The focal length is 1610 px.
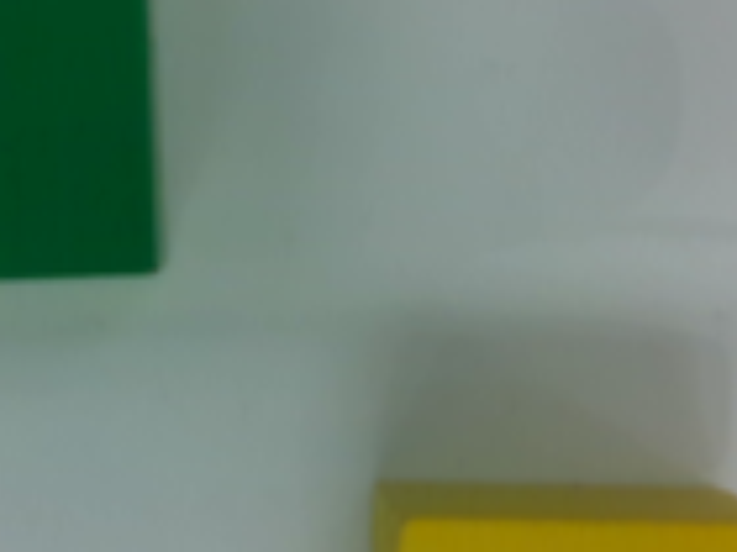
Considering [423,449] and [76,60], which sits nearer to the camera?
[76,60]

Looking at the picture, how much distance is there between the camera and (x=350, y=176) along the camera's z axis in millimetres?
225

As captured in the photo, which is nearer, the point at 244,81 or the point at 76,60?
the point at 76,60

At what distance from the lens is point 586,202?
0.229 m

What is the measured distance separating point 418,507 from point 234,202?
1.97 inches

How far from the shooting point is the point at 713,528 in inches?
7.93

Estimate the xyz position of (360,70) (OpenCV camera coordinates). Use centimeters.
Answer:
(-0.1, -2.9, 22.5)

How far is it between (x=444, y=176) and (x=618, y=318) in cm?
3.1

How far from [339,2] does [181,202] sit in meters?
0.035

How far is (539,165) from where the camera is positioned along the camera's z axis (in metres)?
0.228

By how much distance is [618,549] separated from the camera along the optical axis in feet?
0.657

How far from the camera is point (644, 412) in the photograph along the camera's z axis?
23.1cm

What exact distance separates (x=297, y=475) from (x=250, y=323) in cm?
2.3

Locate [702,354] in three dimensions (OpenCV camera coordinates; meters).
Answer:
(0.046, 0.011, 0.231)

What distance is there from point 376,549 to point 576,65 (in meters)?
0.072

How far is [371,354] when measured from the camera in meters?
0.227

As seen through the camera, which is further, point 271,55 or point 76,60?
point 271,55

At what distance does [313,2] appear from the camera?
224mm

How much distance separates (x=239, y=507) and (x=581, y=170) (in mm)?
67

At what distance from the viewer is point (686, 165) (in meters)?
0.230

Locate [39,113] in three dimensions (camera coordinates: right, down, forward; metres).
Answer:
(-0.040, -0.020, 0.193)
